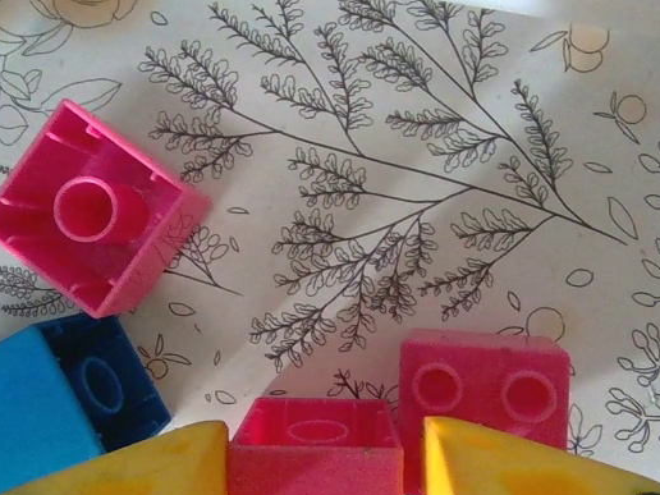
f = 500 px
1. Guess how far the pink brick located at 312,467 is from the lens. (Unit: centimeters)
8.7cm
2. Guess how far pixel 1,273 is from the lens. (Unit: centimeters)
12.0cm
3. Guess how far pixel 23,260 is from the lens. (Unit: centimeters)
9.6cm
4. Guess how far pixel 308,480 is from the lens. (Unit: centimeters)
8.7cm
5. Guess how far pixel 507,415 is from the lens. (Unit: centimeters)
9.7cm
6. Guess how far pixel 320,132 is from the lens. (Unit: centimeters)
12.0cm
